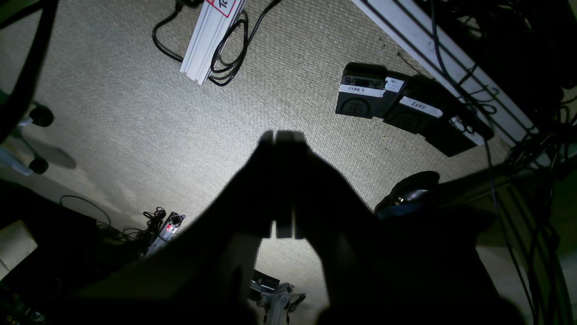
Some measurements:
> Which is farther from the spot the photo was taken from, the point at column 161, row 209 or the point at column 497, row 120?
point at column 161, row 209
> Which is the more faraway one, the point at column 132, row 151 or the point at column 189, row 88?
point at column 132, row 151
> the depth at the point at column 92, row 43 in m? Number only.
0.669
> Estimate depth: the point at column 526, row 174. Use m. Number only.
0.582
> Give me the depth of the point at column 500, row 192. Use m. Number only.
0.619
